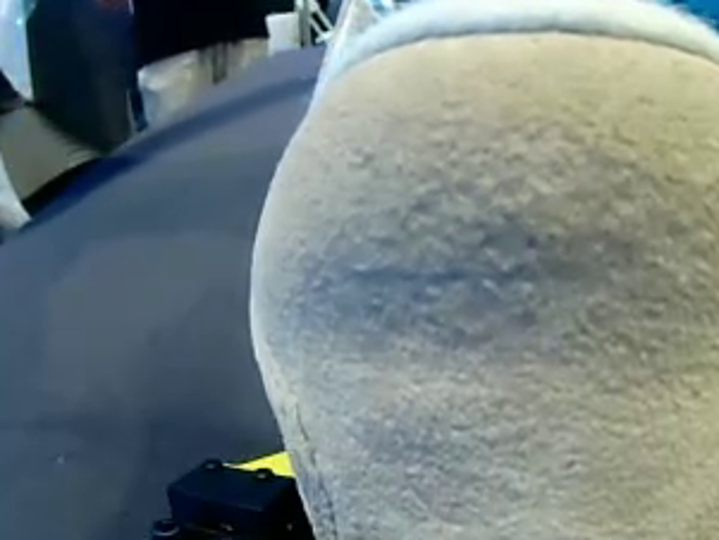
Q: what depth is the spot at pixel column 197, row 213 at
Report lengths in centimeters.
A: Around 32.2 centimeters.
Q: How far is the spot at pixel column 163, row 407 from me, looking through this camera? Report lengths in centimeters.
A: 18.1 centimeters from the camera.
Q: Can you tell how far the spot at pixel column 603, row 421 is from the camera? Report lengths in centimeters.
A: Maybe 4.9 centimeters.
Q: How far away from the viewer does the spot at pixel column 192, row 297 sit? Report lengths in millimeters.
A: Maybe 240 millimeters.
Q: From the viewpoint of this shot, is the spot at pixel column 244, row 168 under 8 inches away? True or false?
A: False.
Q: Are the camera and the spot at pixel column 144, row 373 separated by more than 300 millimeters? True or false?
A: False.
